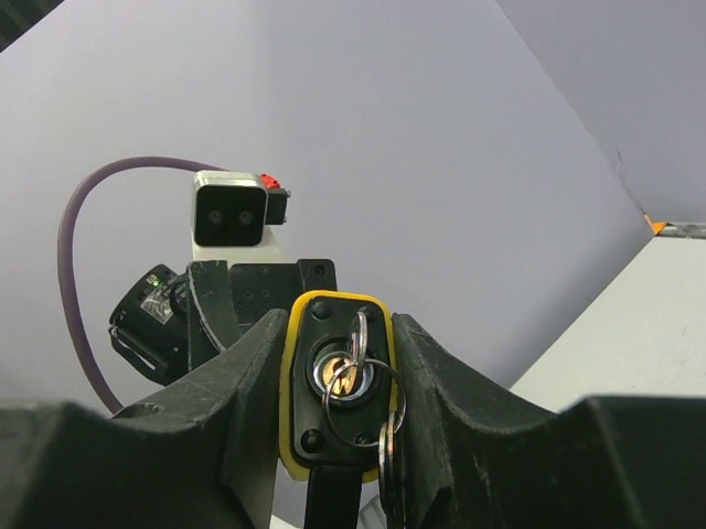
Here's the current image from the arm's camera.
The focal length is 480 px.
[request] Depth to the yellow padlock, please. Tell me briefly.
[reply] The distance from the camera to the yellow padlock is 12.2 cm.
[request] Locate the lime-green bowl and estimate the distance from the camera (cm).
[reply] I don't see the lime-green bowl anywhere in the frame.
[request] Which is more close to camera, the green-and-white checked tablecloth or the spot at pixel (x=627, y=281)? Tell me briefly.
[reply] This image doesn't seem to have a green-and-white checked tablecloth in it.
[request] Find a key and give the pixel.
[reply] (x=359, y=334)
